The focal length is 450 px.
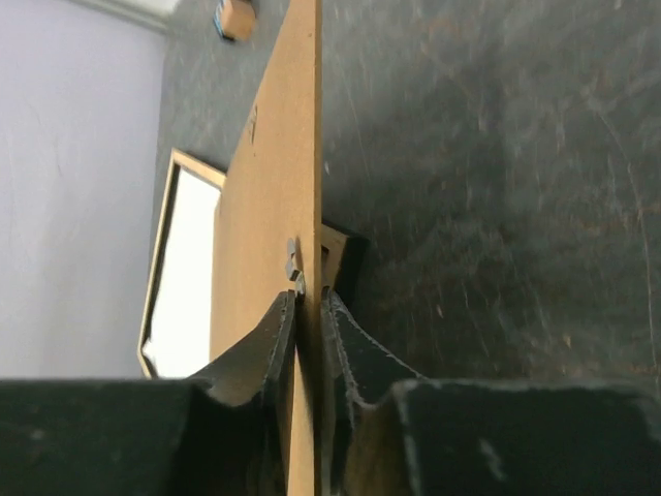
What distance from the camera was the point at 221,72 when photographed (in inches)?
22.26

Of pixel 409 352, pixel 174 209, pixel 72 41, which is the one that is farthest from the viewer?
pixel 72 41

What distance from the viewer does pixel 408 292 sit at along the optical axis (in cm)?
28.3

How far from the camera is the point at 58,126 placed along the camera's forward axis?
0.755 m

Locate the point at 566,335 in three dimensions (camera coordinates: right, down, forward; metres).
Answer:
(0.107, 0.040, 0.205)

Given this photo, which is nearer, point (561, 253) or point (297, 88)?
point (297, 88)

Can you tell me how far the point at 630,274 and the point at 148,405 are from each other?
0.679 feet

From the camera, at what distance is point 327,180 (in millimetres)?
362

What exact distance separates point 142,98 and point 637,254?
865 millimetres

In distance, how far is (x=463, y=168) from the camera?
25.8 cm

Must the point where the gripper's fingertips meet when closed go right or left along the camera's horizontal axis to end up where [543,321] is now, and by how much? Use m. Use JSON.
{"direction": "right", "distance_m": 0.108}

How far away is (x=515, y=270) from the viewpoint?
228 mm

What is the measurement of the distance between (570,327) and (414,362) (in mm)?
97

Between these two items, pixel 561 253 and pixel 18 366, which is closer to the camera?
pixel 561 253

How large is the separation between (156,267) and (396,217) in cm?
49.1

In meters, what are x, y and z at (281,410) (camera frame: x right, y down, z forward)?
(-0.011, 0.035, 0.096)

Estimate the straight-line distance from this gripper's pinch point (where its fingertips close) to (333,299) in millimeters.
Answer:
21

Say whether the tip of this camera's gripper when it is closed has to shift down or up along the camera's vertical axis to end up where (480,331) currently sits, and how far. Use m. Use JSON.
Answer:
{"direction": "down", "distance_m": 0.027}

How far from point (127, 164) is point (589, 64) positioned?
0.796m

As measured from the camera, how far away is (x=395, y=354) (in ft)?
0.944

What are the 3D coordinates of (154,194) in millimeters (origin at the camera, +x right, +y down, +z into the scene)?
(-317, -96, 791)

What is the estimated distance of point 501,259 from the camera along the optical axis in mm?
234

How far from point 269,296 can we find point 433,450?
164 mm

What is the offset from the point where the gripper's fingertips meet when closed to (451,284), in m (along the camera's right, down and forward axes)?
(0.077, 0.004, 0.108)

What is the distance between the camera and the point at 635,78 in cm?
19.2

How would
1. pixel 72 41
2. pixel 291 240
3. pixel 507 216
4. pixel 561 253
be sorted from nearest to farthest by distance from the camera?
pixel 291 240, pixel 561 253, pixel 507 216, pixel 72 41
